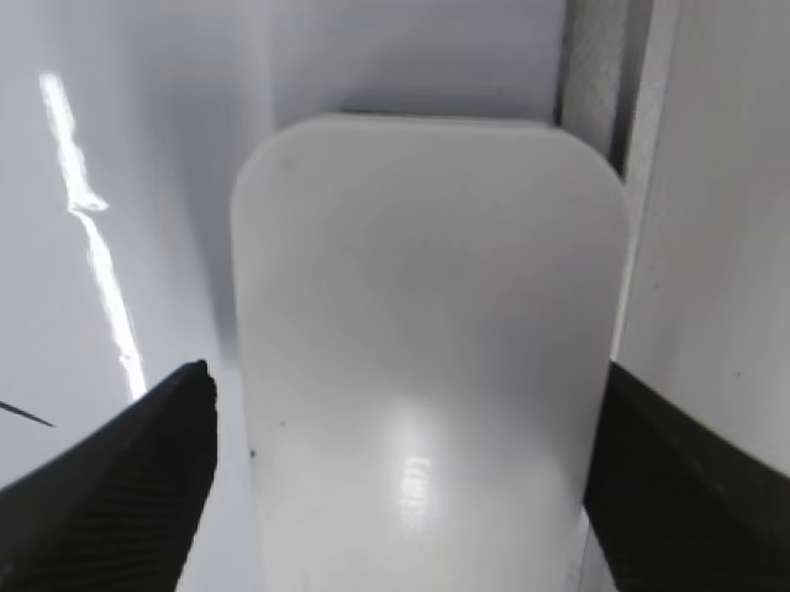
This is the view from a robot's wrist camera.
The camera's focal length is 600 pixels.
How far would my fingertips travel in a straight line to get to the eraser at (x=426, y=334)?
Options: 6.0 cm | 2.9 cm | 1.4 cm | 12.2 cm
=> 2.9 cm
